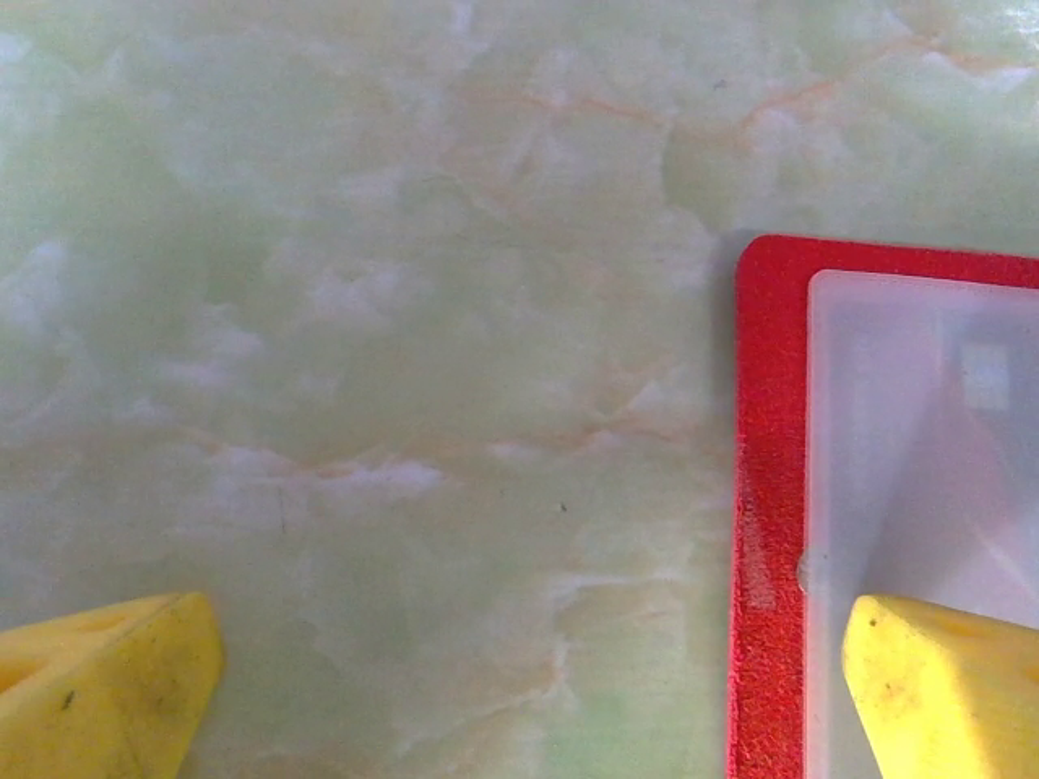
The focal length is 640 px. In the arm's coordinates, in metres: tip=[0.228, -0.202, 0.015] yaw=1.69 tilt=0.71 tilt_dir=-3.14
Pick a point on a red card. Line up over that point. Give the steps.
Red card: pixel (965, 445)
Where the gripper would land: (524, 585)
Offset right in the image ~ 0.075 m
Offset up in the image ~ 0.023 m
Image right, in the arm's axes = (cos(yaw), sin(yaw)) = (cos(1.69), sin(1.69)) = (-0.119, 0.993)
Image up, in the arm's axes = (-sin(yaw), cos(yaw)) = (-0.993, -0.119)
Move = offset right * image right + offset up * image up = 0.075 * (-0.119, 0.993) + 0.023 * (-0.993, -0.119) = (-0.032, 0.072) m
Target = tip + move = (0.228, -0.202) + (-0.032, 0.072) = (0.196, -0.130) m
Length of the move = sqrt((-0.032)**2 + 0.072**2) = 0.079 m
Lined up before the move (within 0.02 m)? 0.079 >= 0.02, so no
